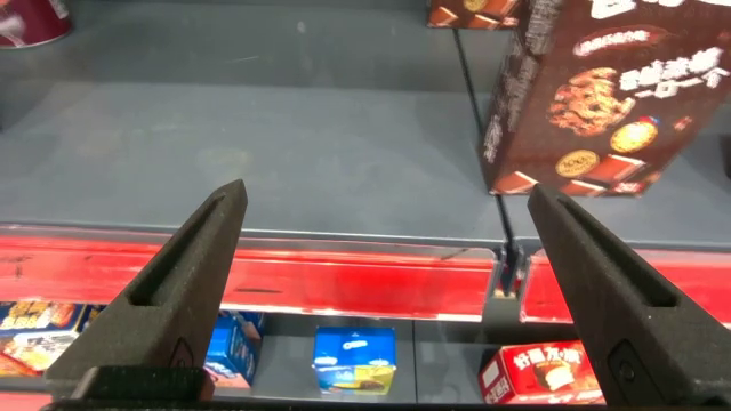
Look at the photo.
Comparing how far the spot at pixel (377, 362) and the spot at pixel (202, 151) are from the camera, the nearer is the spot at pixel (202, 151).
Comparing how far the spot at pixel (72, 322) and the spot at pixel (107, 136) are from the camera, the nearer is the spot at pixel (107, 136).
Comparing how far the spot at pixel (446, 360) and the spot at pixel (282, 178) are from the camera, the nearer is the spot at pixel (282, 178).
The distance from the spot at pixel (377, 362) to the spot at pixel (202, 151) is 32 cm.
